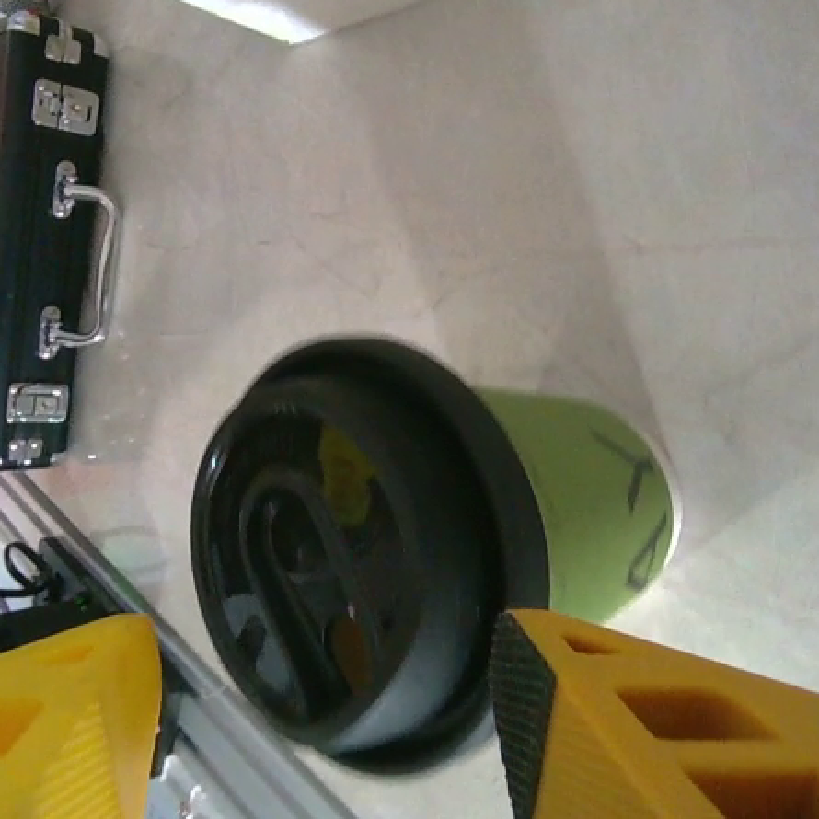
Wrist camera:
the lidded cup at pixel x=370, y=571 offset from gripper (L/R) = Right by 0.8 centimeters.
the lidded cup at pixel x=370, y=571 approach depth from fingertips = 3.4 centimeters.
